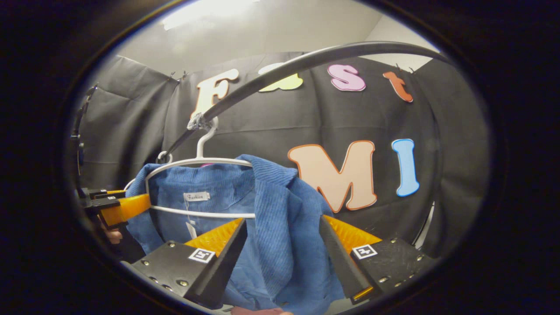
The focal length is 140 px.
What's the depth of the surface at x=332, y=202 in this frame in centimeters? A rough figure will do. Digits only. 46
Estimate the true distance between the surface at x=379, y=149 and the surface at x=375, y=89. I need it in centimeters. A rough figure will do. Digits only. 39
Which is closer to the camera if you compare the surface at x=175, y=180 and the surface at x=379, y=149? surface at x=175, y=180
